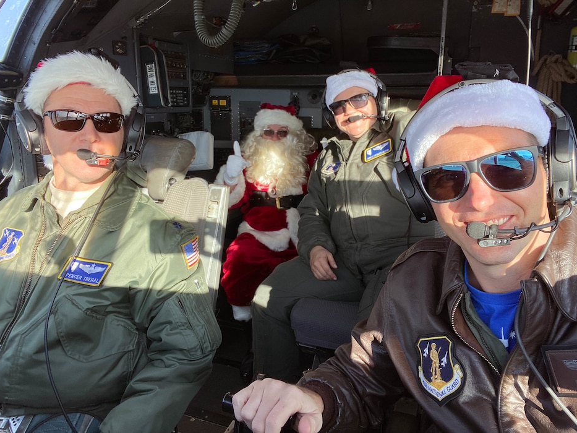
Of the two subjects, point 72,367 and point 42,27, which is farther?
point 42,27

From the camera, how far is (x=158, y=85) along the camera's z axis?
3047mm

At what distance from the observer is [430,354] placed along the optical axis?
1.01 meters

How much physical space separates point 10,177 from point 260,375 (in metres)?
1.89

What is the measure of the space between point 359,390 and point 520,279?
445mm

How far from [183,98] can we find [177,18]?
1.89ft

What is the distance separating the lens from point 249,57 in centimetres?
403

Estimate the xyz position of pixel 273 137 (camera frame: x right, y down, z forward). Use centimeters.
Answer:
(-11, -55, 328)

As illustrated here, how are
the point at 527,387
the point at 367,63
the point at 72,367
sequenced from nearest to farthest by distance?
the point at 527,387, the point at 72,367, the point at 367,63

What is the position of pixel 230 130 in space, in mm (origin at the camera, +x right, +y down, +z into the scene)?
(-484, -719, 3881)

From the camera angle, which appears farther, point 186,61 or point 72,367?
point 186,61

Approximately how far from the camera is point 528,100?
3.04ft

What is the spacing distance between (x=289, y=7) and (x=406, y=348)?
348 centimetres

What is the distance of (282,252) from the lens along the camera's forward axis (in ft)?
9.42

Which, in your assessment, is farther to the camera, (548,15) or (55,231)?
(548,15)

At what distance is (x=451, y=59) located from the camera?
330cm

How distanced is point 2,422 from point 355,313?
4.18 feet

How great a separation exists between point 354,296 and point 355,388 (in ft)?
3.85

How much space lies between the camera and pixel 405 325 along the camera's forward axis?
1.07 m

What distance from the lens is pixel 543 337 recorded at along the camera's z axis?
0.85 m

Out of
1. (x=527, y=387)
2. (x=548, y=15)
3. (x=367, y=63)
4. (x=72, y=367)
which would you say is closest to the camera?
(x=527, y=387)

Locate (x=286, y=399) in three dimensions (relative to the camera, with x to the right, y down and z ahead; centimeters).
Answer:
(0, 36, 93)

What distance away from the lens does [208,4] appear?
303cm
